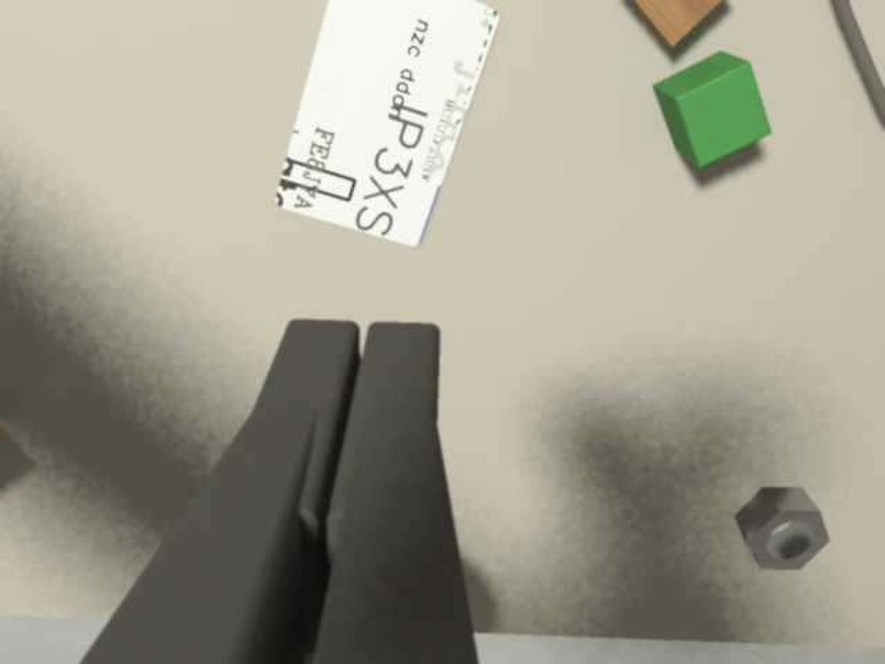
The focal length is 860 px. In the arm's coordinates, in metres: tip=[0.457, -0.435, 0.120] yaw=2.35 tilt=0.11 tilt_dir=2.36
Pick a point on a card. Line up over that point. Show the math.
Card: pixel (385, 112)
Spot straight below the gripper: (356, 96)
Offset right in the picture ≈ 0.009 m
Offset up in the picture ≈ -0.006 m
Picture right, in the arm's axes = (cos(yaw), sin(yaw)) = (cos(2.35), sin(2.35)) = (-0.703, 0.711)
Picture up, in the arm's axes = (-sin(yaw), cos(yaw)) = (-0.711, -0.703)
Move = offset right * picture right + offset up * picture up = 0.009 * (-0.703, 0.711) + (-0.006) * (-0.711, -0.703) = (-0.002, 0.011) m
Target = tip + move = (0.457, -0.435) + (-0.002, 0.011) = (0.455, -0.424) m
Length of the move = sqrt((-0.002)^2 + 0.011^2) = 0.011 m
Lined up before the move (within 0.02 m)? 0.011 < 0.02, so yes
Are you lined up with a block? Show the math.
Block: pixel (712, 108)
Spot straight below the gripper: (356, 96)
Offset right in the picture ≈ 0.114 m
Offset up in the picture ≈ 0.003 m
Picture right, in the arm's axes = (cos(yaw), sin(yaw)) = (cos(2.35), sin(2.35)) = (-0.703, 0.711)
Picture up, in the arm's axes = (-sin(yaw), cos(yaw)) = (-0.711, -0.703)
Move = offset right * picture right + offset up * picture up = 0.114 * (-0.703, 0.711) + 0.003 * (-0.711, -0.703) = (-0.082, 0.079) m
Target = tip + move = (0.457, -0.435) + (-0.082, 0.079) = (0.375, -0.356) m
Length of the move = sqrt((-0.082)^2 + 0.079^2) = 0.114 m
Lined up (within 0.02 m)? 0.114 >= 0.02, so no
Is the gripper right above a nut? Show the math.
Nut: pixel (788, 540)
Spot straight below the gripper: (356, 96)
Offset right in the picture ≈ 0.191 m
Offset up in the picture ≈ -0.191 m
Picture right, in the arm's axes = (cos(yaw), sin(yaw)) = (cos(2.35), sin(2.35)) = (-0.703, 0.711)
Picture up, in the arm's axes = (-sin(yaw), cos(yaw)) = (-0.711, -0.703)
Move = offset right * picture right + offset up * picture up = 0.191 * (-0.703, 0.711) + (-0.191) * (-0.711, -0.703) = (0.002, 0.270) m
Target = tip + move = (0.457, -0.435) + (0.002, 0.270) = (0.459, -0.165) m
Length of the move = sqrt(0.002^2 + 0.270^2) = 0.270 m
Lined up (within 0.02 m)? 0.270 >= 0.02, so no
